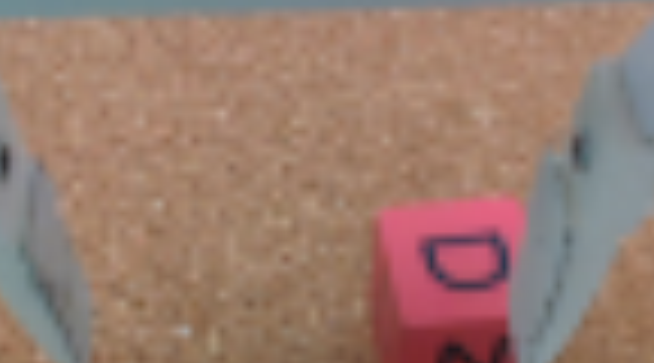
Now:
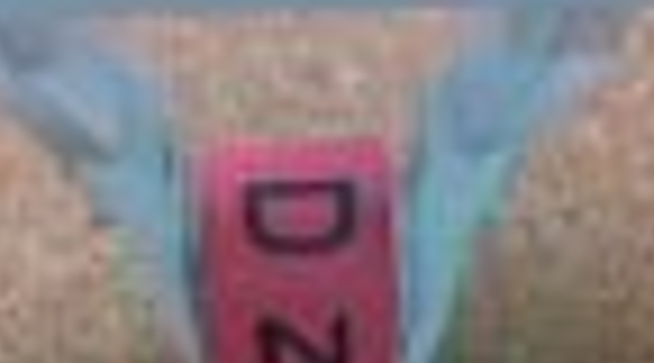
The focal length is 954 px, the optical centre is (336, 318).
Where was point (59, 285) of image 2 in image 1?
[261, 284]
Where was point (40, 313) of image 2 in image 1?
[249, 307]
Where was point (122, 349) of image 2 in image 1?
[323, 340]
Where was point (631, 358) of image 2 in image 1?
out of view
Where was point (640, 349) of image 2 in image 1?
out of view
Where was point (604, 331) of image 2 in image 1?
out of view
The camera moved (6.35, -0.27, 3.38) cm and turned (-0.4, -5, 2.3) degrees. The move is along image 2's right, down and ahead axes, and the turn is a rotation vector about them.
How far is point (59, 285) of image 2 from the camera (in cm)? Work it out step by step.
Match in image 1: (261, 284)
Lens distortion: small
Without the rotation = (261, 284) rotated by (0.4, 5, -2.3) degrees = (343, 279)
Shift in x = 343 − 59 = 284 px
Pixels from centre = 343 − 336 = 7 px
Depth = (focal length × move right − pixels from centre × move ahead) ÷ shift = (954 × 6.35 − 7 × 3.38) ÷ 284 = (6057.9 − 23.66) ÷ 284 = 6034.24 ÷ 284 = 21.2 cm
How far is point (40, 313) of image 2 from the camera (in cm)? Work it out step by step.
Match in image 1: (249, 307)
Lens distortion: small
Without the rotation = (249, 307) rotated by (0.4, 5, -2.3) degrees = (332, 302)
Shift in x = 332 − 40 = 292 px
Pixels from centre = 332 − 336 = -4 px
Depth = (focal length × move right − pixels from centre × move ahead) ÷ shift = (954 × 6.35 − (-4) × 3.38) ÷ 292 = (6057.9 − (-13.52)) ÷ 292 = 6071.42 ÷ 292 = 20.8 cm
